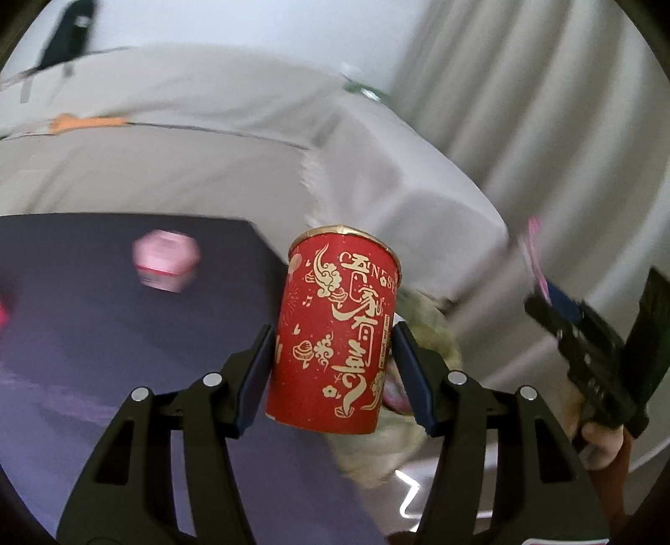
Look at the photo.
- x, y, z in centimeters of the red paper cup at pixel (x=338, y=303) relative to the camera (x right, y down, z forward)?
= (0.2, 1.4, 9.8)
